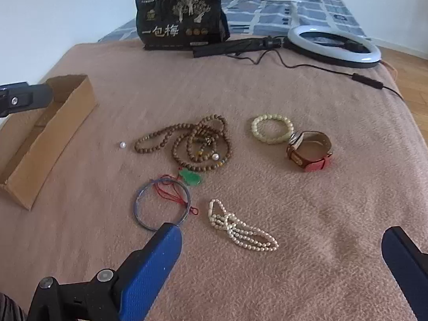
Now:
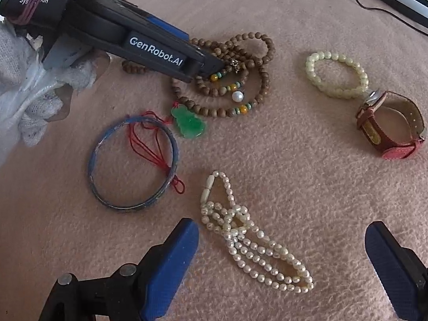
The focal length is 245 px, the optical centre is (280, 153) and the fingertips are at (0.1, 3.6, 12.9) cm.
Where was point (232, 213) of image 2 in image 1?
[226, 217]
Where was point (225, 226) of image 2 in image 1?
[225, 224]
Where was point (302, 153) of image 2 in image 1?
[258, 180]
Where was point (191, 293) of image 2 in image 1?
[213, 264]
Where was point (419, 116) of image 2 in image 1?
[328, 141]
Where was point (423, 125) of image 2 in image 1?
[331, 145]
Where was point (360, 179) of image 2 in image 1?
[294, 186]
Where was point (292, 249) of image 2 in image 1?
[263, 229]
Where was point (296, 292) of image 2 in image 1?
[270, 250]
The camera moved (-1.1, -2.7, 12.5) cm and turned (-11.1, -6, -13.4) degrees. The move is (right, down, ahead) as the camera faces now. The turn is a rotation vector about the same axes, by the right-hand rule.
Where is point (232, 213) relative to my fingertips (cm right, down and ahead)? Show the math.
Same point in image 1: (226, 217)
Lens distortion: small
Corrected for the turn = (226, 217) rotated by (11.1, 6, 13.4) degrees = (246, 157)
Parallax in y = 157 - 213 = -56 px
Pixels from centre = 157 - 153 = 4 px
Depth = (focal length * move down - pixels from centre * move ahead) / parallax = (245 * (-2.7) - 4 * 12.5) / (-56) = (-661.5 - 50) / (-56) = -711.5 / (-56) = 12.7 cm
Right of the camera = (x - centre x) * depth / focal length = (232 - 280) * 12.7 / 245 = -2.5 cm
Down from the camera = (y - centre y) * depth / focal length = (213 - 153) * 12.7 / 245 = 3.1 cm
From the fingertips = (right, down, depth) - fingertips = (-2.5, 3.1, 12.7) - (0.1, 3.6, 12.9) = (-2.6, -0.5, -0.2) cm
Between the fingers? maybe
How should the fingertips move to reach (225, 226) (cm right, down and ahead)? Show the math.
Same point in image 1: (225, 224)
Lens distortion: small
Corrected for the turn = (225, 224) rotated by (11.1, 6, 13.4) degrees = (244, 163)
Parallax in y = 163 - 226 = -63 px
Pixels from centre = 163 - 153 = 10 px
Depth = (focal length * move down - pixels from centre * move ahead) / parallax = (245 * (-2.7) - 10 * 12.5) / (-63) = (-661.5 - 125) / (-63) = -786.5 / (-63) = 12.5 cm
Right of the camera ~ -2.9 cm
Down from the camera ~ 3.9 cm
From the fingertips = (right, down, depth) - fingertips = (-2.9, 3.9, 12.5) - (0.1, 3.6, 12.9) = (-3.0, 0.3, -0.4) cm
Between the fingers? maybe
